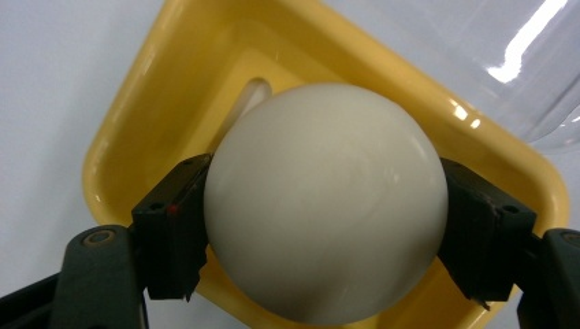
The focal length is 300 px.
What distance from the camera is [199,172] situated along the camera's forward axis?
84 mm

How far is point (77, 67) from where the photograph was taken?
0.125 metres

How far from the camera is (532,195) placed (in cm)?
8.4

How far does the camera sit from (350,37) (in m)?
0.081

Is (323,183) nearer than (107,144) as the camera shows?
Yes

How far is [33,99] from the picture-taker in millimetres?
129

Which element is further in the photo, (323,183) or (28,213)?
(28,213)

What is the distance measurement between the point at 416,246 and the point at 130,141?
0.093 meters

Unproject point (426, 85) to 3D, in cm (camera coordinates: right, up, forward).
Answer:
(3.7, 2.2, 8.1)

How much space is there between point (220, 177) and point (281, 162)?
1.7 cm

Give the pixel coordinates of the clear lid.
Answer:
[520, 55]

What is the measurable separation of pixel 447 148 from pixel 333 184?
3.9 centimetres

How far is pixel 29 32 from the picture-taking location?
12.4 centimetres

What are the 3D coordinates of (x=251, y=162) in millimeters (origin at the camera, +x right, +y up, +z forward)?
(-10, 1, 73)

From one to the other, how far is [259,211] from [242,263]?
1.5 cm

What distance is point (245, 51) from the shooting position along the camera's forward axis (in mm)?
115

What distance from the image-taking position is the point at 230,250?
7.6cm

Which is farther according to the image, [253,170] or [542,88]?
[542,88]

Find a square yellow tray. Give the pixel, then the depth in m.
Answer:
(137,117), 0.095 m

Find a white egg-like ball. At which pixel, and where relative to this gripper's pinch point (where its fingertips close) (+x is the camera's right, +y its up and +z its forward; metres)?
(326, 206), offset (-0.001, -0.002, -0.044)
